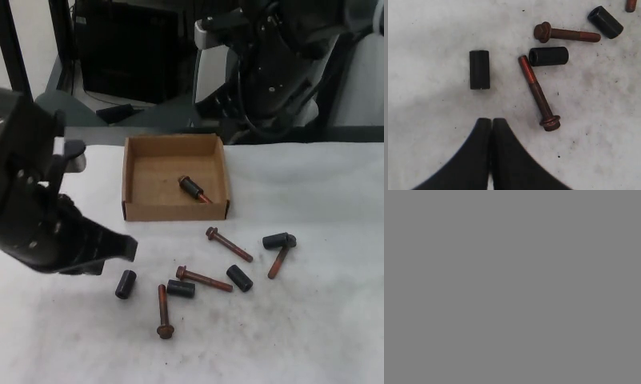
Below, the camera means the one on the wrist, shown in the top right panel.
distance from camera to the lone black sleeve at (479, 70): 20.2cm.
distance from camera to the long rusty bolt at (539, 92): 22.1cm.
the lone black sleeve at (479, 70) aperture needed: 1.7cm.
